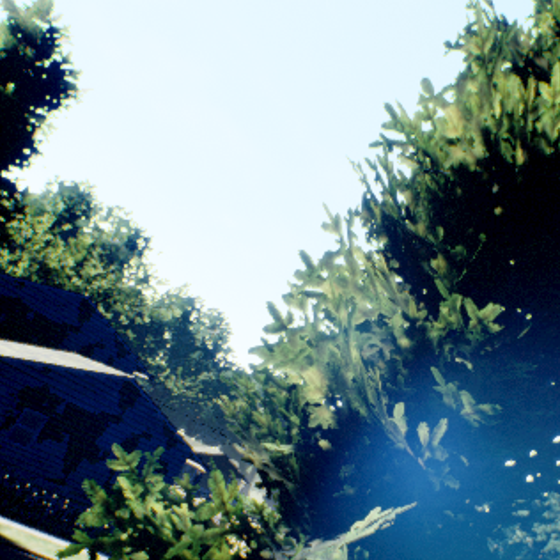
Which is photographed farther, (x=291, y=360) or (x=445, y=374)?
(x=445, y=374)

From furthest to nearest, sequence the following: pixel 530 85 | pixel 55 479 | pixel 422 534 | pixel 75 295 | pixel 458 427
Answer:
pixel 75 295 > pixel 55 479 > pixel 530 85 > pixel 458 427 > pixel 422 534

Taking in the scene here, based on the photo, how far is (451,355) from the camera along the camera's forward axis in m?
7.19

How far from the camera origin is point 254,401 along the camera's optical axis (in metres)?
8.79

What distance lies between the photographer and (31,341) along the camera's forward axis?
35014mm

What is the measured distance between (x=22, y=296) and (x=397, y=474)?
1265 inches

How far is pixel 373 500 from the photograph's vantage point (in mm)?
7418

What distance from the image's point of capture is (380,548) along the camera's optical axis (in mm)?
6957

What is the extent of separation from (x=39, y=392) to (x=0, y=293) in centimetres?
1064

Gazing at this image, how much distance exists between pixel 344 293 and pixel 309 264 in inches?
51.9

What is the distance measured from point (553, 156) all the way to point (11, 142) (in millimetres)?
18825

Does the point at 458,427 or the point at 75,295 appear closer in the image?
the point at 458,427

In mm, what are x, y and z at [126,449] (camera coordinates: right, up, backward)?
(-7151, -8231, -27692)

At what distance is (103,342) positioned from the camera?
37.4m

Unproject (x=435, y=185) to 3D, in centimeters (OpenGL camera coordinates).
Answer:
(249, 144, -911)

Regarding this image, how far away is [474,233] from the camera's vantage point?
326 inches

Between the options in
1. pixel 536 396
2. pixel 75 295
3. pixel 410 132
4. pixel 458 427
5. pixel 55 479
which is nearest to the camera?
pixel 458 427

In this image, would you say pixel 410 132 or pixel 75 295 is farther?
pixel 75 295

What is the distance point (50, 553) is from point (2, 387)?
8.53m

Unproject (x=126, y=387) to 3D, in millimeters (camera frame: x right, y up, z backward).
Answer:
(-6942, -5216, -27662)

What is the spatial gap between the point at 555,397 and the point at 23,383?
22.9m

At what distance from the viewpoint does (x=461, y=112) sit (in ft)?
26.2

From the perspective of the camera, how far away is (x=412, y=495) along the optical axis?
6270mm
